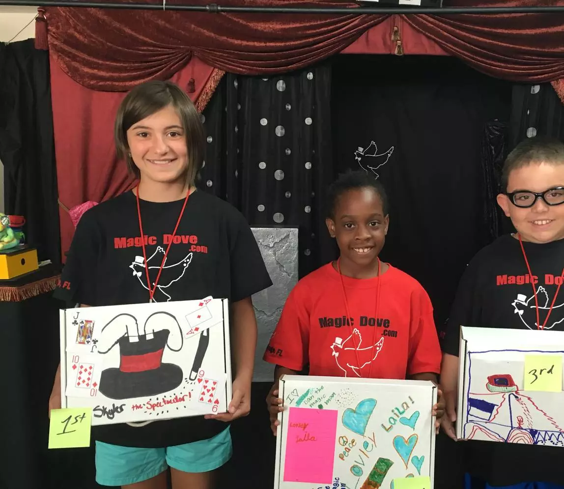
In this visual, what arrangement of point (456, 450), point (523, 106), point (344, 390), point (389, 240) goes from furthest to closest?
1. point (389, 240)
2. point (523, 106)
3. point (456, 450)
4. point (344, 390)

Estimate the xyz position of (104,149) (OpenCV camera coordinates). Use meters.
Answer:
(-0.91, -0.49, 2.25)

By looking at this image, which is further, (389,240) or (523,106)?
(389,240)

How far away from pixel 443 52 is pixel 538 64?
461 mm

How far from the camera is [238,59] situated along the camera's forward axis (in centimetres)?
217

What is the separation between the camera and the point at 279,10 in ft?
5.60

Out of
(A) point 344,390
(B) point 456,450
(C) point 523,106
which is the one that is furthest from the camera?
(C) point 523,106

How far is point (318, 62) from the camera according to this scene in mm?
2264

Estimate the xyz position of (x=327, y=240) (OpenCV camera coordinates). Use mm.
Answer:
(247, -21, 2389)

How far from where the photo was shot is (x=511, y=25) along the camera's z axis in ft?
6.91

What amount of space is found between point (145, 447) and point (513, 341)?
37.1 inches

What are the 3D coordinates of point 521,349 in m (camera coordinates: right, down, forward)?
(0.56, 0.25, 1.03)

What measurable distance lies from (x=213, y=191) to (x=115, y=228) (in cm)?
128

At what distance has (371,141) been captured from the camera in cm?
280

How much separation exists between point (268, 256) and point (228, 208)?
1034mm

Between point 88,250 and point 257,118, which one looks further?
point 257,118

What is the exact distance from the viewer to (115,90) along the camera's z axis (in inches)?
86.7

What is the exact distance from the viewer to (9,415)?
1591 millimetres

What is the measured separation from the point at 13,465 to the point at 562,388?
180 centimetres

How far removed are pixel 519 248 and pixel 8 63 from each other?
8.12ft

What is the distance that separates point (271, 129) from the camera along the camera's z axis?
7.68 ft

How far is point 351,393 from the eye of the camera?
1.05 meters

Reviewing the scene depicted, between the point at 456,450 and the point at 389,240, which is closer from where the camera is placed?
the point at 456,450
